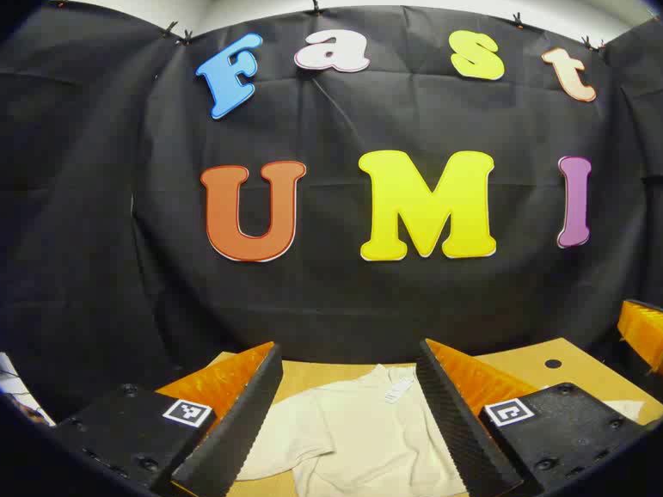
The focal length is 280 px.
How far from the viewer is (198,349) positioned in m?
0.792

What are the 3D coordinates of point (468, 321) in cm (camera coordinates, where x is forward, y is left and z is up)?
(63.2, -35.0, -22.2)

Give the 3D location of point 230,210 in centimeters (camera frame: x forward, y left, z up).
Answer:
(69.3, 27.0, 11.1)

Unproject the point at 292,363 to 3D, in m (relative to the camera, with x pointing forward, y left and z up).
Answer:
(0.722, 0.116, -0.373)

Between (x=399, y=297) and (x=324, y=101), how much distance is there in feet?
1.998

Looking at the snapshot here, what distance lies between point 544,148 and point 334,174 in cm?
58.9

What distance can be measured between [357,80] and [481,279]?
680mm

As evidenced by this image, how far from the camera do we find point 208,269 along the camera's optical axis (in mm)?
716

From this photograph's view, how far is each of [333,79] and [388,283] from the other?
0.637m

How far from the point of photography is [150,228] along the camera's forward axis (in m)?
0.700

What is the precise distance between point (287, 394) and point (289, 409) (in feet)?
0.283

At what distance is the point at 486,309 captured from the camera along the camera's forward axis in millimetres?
620

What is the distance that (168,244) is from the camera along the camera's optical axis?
2.315ft

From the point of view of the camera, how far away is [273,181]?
67.0cm

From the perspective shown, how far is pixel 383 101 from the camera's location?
23.87 inches

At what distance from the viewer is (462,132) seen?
1.885 ft

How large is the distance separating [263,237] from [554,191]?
2.573 ft

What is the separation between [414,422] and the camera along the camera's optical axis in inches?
16.25
